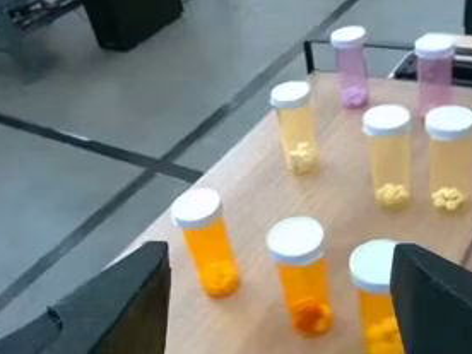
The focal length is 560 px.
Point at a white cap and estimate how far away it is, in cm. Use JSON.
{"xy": [296, 235], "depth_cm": 25.5}
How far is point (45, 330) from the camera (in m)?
0.07
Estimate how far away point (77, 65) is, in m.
3.23
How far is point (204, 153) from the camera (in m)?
2.23
